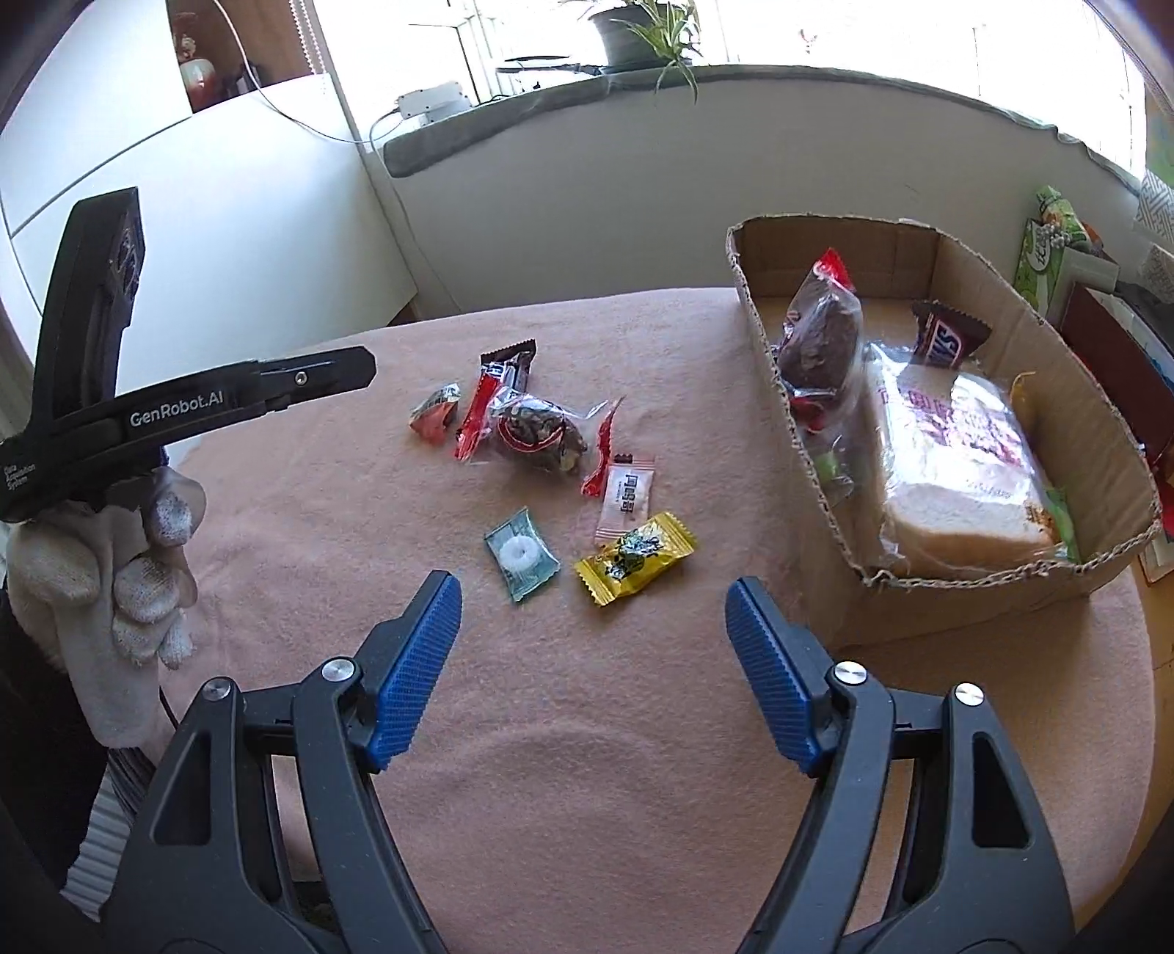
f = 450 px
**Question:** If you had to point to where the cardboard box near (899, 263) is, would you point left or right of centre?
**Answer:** right

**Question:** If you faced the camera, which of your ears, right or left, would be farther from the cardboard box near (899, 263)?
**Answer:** right

